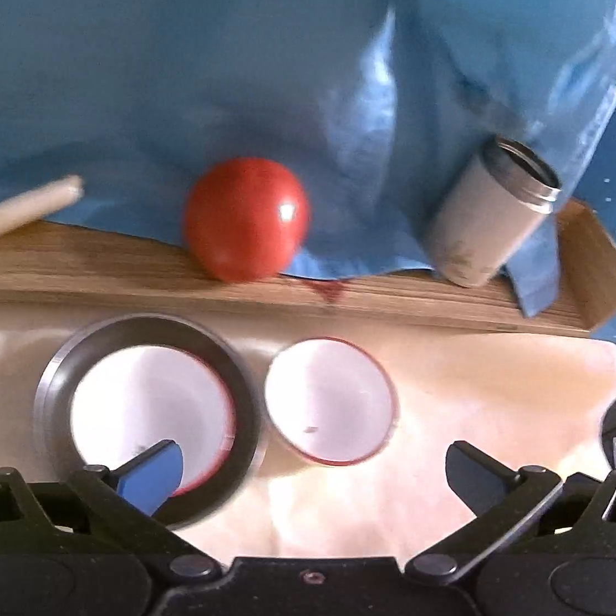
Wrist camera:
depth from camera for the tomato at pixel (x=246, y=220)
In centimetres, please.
I'd estimate 20.4 centimetres.
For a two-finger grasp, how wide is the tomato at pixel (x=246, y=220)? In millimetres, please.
Roughly 70 millimetres.
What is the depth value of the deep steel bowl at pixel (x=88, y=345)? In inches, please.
I'd estimate 8.4 inches.
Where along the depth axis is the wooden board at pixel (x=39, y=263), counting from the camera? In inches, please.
Around 8.3 inches.
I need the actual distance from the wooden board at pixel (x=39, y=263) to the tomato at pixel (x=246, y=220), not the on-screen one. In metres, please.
Approximately 0.134 metres.
